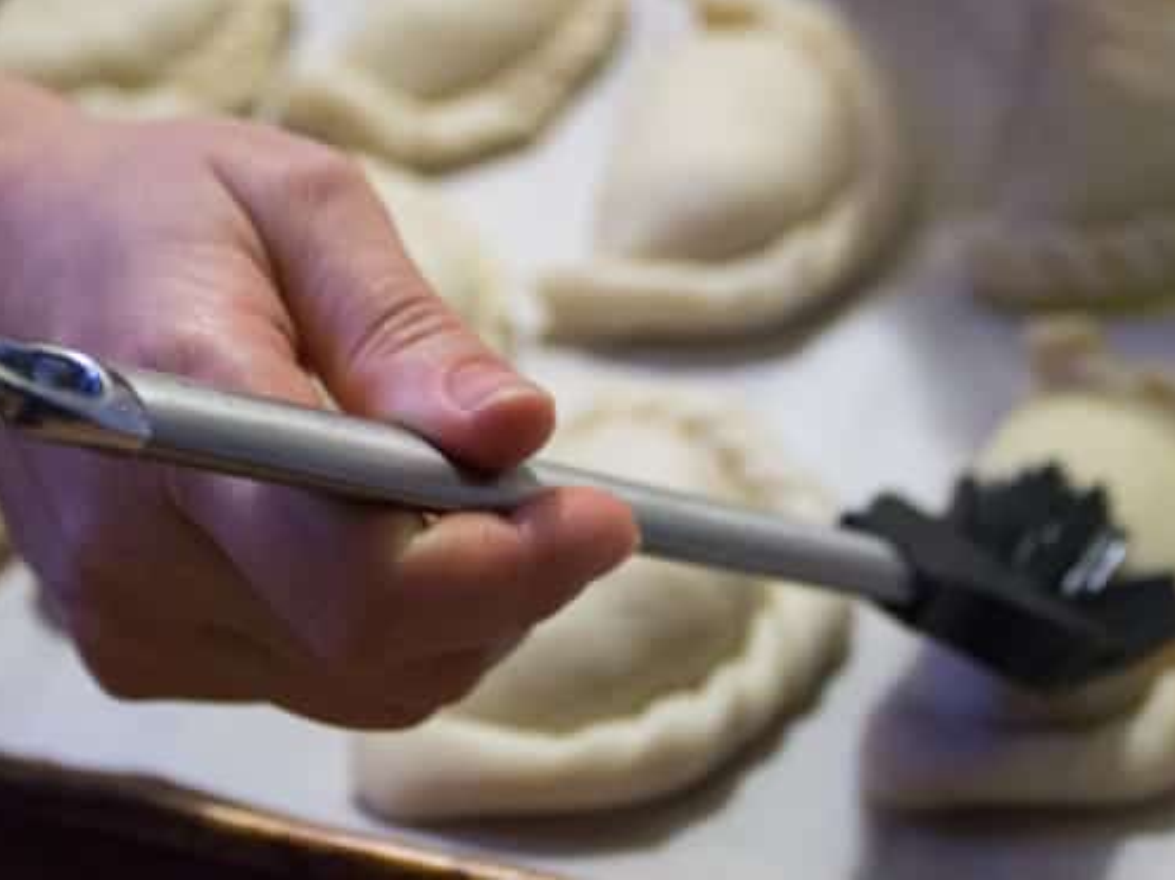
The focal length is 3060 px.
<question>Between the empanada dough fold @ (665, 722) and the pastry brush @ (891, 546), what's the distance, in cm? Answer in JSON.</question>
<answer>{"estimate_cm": 5.4}</answer>
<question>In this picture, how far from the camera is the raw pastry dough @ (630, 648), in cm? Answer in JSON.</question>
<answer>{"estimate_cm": 53.2}</answer>
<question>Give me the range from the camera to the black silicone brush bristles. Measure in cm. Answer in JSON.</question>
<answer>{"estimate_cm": 51.1}</answer>
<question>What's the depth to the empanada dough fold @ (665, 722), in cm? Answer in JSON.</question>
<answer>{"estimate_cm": 52.5}</answer>
